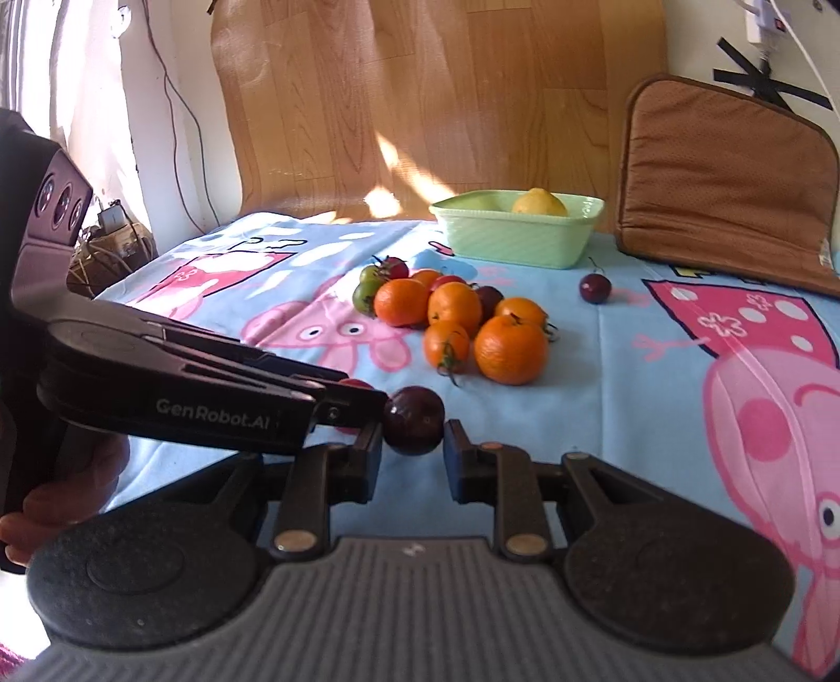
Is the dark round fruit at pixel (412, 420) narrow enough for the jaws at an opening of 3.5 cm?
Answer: yes
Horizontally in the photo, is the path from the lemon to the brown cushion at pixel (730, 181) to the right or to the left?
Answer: right
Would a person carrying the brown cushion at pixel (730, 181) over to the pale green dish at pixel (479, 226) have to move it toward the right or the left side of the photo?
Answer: left
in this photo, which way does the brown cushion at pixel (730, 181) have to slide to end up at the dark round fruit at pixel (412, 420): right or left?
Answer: left
